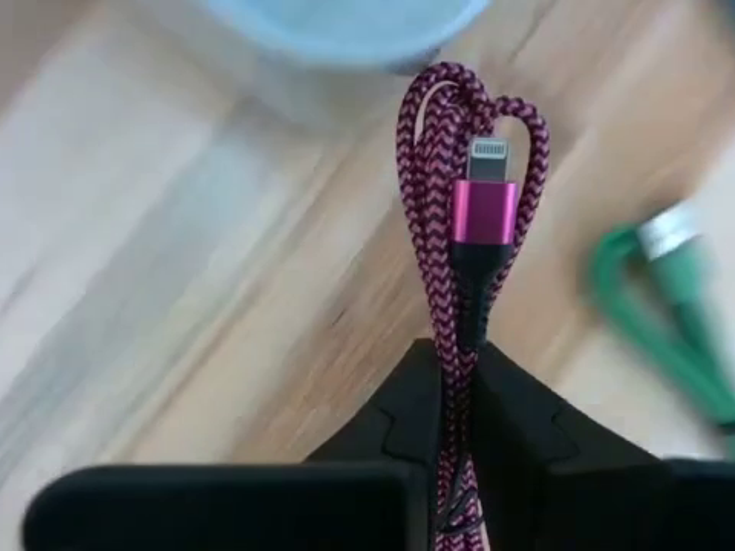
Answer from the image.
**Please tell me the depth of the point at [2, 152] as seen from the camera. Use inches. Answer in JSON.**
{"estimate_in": 5.6}

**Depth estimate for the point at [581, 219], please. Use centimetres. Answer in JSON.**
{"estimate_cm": 15.8}

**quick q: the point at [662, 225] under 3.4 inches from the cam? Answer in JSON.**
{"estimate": false}

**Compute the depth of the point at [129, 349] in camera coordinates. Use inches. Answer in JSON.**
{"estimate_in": 5.8}

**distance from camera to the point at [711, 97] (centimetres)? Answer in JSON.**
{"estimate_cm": 16.0}

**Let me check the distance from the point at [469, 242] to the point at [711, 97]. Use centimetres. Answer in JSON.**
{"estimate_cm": 13.4}

